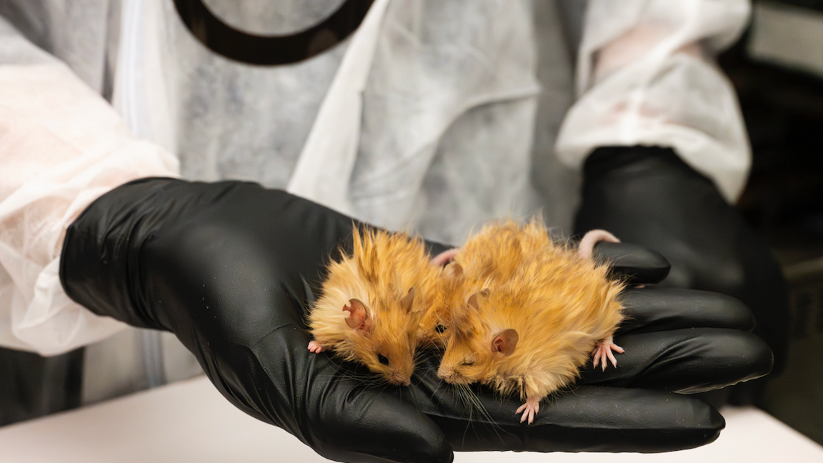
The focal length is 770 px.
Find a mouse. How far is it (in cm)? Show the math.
Pixel: (529, 313)
Opposite edges: (461, 384), (605, 232)
Span in pixels = √((605 - 461)² + (384 - 232)²) = 209 px
True span ≈ 6.3 cm
Distance = focal length · true span / span in pixels = 770 · 6.3 / 209 = 23.2 cm
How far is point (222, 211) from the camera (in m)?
0.261
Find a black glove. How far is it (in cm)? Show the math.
Pixel: (686, 232)
Opposite edges: (591, 153), (786, 314)
Span in pixels = √((786 - 591)² + (314 - 153)²) = 253 px
True span ≈ 10.6 cm
Distance = focal length · true span / span in pixels = 770 · 10.6 / 253 = 32.3 cm
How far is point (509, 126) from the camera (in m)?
0.355
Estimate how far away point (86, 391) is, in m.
0.320
